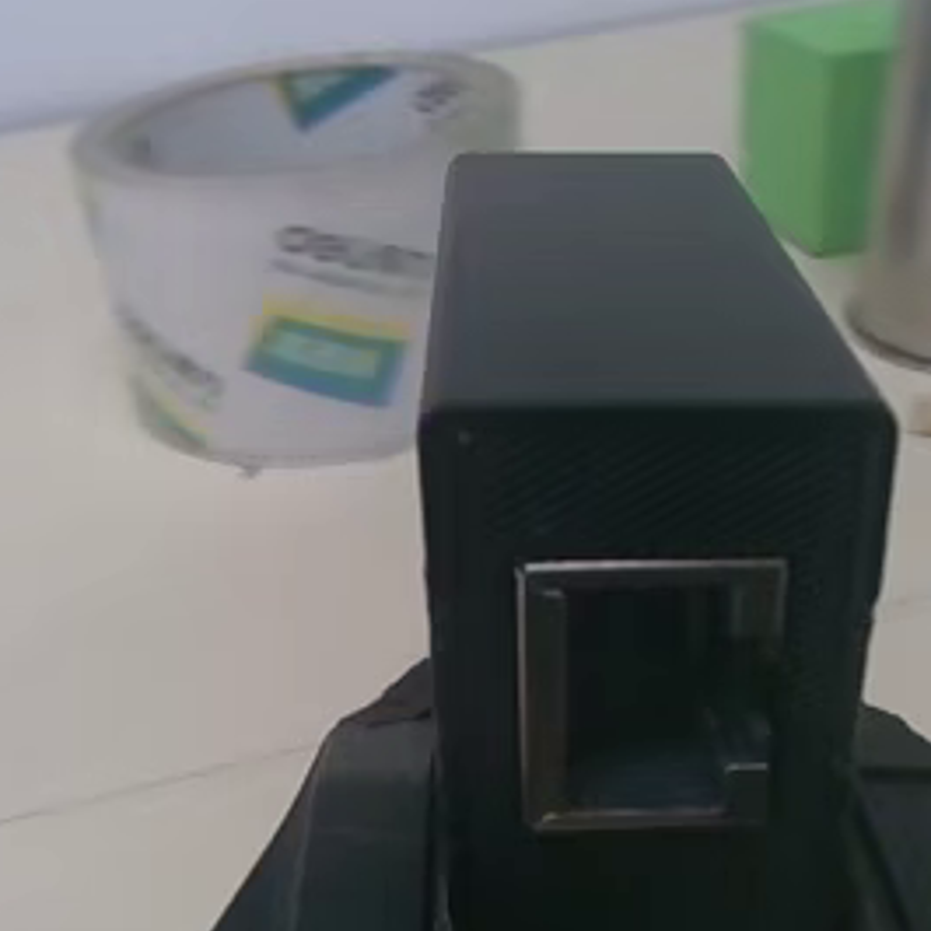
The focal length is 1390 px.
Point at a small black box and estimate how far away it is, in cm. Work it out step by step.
Position in the image: (652, 435)
Endpoints: (442, 722), (852, 722)
Size in pixels = 852 - 442 = 410 px
Actual size ≈ 2.0 cm
Distance from the camera = focal length * actual size / size in pixels = 1390 * 2.0 / 410 = 6.8 cm
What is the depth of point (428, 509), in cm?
6.4
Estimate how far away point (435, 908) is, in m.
0.07
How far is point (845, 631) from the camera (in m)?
0.07
